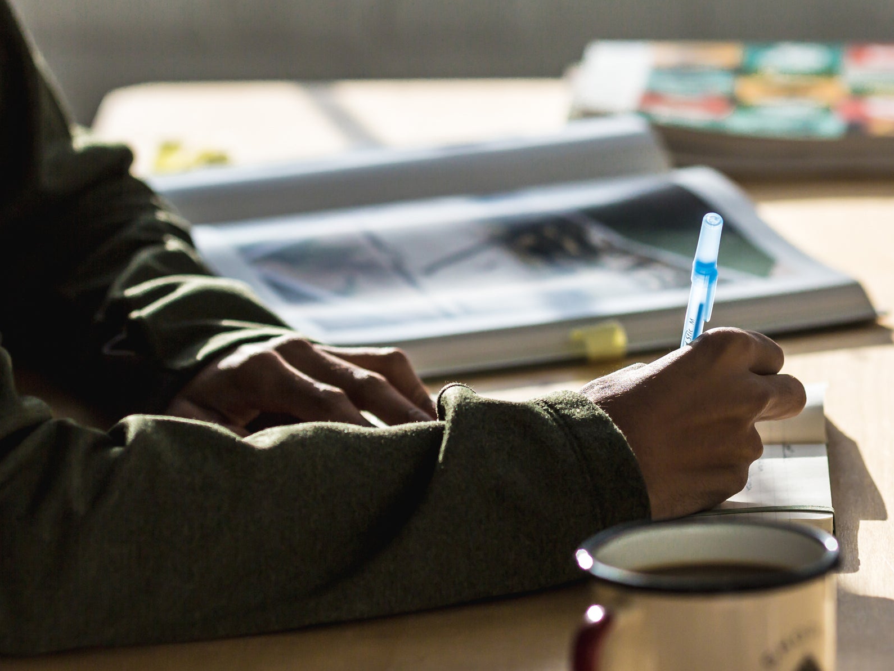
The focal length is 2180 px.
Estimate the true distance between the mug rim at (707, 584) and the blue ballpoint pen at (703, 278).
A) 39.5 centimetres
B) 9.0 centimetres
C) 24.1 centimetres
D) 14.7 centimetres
C)
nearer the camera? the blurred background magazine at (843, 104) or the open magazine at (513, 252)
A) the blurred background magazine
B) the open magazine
B)
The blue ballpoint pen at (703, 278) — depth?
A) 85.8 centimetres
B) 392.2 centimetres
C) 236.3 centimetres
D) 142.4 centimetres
A)
